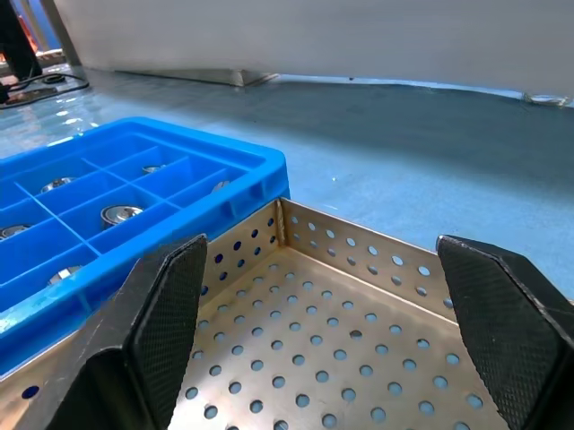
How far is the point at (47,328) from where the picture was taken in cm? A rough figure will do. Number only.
15

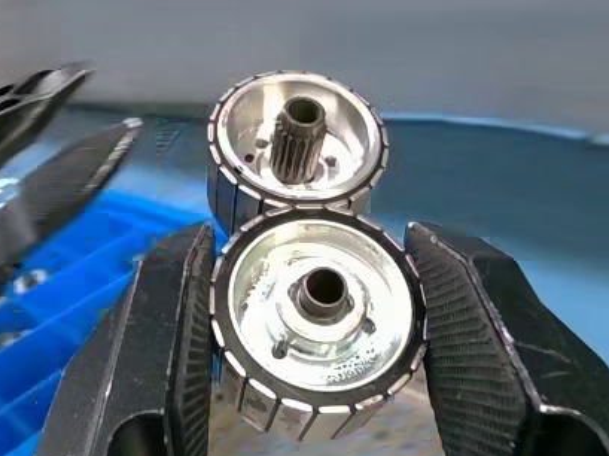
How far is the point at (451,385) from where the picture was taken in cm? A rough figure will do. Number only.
8

